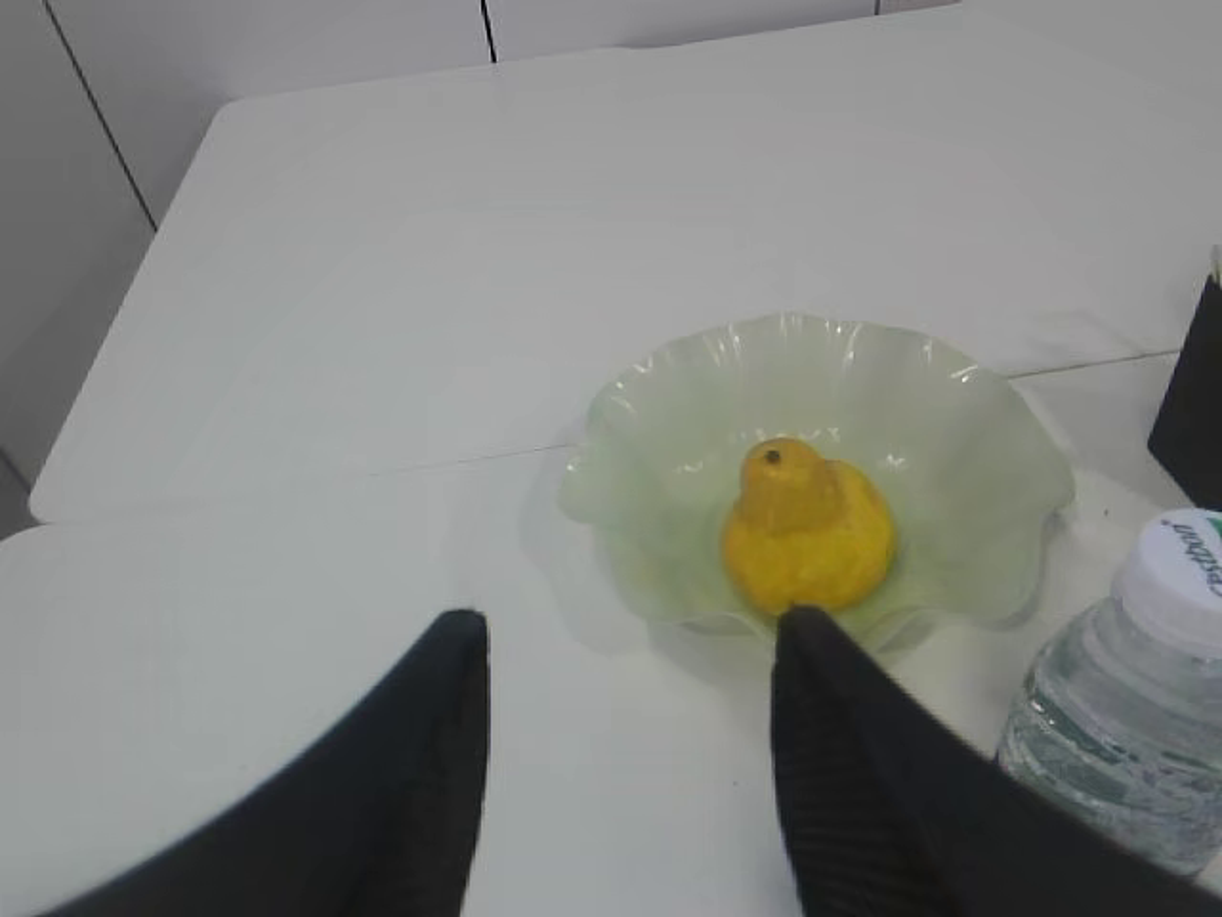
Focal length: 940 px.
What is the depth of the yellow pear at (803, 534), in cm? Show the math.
True size ≈ 6.8 cm
Endpoints: (732, 512), (890, 562)
Apparent size = √((890 − 732)² + (562 − 512)²) = 166 px
Distance from the camera = focal length × true size / apparent size = 940 × 6.8 / 166 = 38.5 cm
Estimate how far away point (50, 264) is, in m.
1.05
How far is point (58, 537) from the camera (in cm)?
51.1
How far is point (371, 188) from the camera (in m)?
0.79
